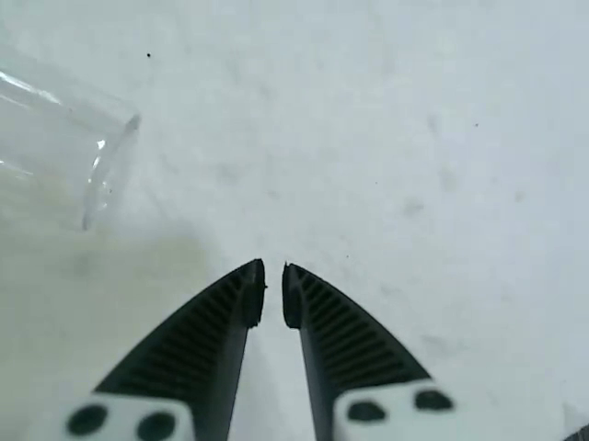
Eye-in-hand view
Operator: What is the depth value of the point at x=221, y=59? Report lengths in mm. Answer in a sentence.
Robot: In camera coordinates, the point at x=221, y=59 has a depth of 159 mm.
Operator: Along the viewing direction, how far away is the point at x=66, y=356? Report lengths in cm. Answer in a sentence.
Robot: The point at x=66, y=356 appears at a camera distance of 15.7 cm.
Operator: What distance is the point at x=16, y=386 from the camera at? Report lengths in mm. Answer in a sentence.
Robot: The point at x=16, y=386 appears at a camera distance of 155 mm.
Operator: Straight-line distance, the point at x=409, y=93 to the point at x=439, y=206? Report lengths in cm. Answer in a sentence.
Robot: The actual distance between the point at x=409, y=93 and the point at x=439, y=206 is close to 5.2 cm.
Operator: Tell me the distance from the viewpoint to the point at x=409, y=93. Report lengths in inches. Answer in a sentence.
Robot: The point at x=409, y=93 lies at roughly 7.0 in from the camera.
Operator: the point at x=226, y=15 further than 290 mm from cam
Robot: no
